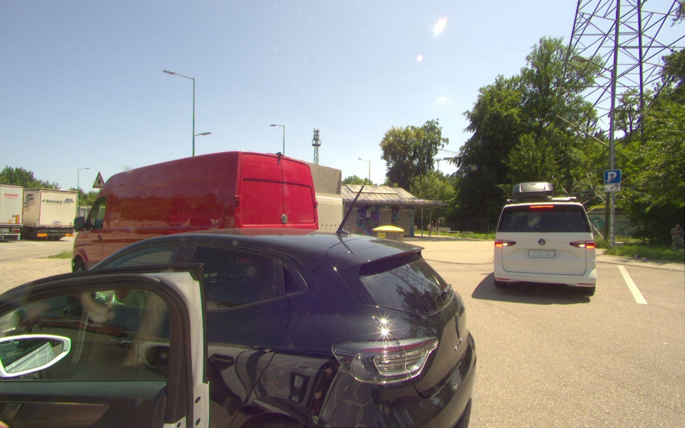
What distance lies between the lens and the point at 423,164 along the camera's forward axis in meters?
61.9

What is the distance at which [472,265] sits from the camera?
1224cm

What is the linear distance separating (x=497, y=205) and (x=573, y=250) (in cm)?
4561

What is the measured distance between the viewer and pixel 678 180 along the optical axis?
44.7ft

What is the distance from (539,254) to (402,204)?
2138 cm

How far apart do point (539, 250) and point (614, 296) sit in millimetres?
1750

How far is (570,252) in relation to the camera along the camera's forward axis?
6.73 meters

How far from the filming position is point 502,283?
7576 mm

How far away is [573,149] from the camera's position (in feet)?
163

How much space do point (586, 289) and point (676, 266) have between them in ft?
26.3

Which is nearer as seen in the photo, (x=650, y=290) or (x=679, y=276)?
(x=650, y=290)

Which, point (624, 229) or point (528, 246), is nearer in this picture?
point (528, 246)

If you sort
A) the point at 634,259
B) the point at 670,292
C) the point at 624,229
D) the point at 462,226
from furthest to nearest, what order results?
the point at 462,226
the point at 624,229
the point at 634,259
the point at 670,292

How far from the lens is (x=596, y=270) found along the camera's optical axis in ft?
21.5

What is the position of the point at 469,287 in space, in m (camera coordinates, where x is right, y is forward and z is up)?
(2.96, 8.19, -1.51)

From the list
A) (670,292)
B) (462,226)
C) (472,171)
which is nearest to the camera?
(670,292)

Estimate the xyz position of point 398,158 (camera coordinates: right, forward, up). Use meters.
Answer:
(10.02, 63.23, 10.76)

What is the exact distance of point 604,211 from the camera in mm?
35978

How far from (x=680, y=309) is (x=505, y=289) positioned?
285cm

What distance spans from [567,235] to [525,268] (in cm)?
95

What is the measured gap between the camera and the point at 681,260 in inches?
500

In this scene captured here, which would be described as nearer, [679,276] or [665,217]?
[679,276]

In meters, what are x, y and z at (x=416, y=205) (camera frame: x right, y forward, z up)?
(6.09, 28.97, 1.23)
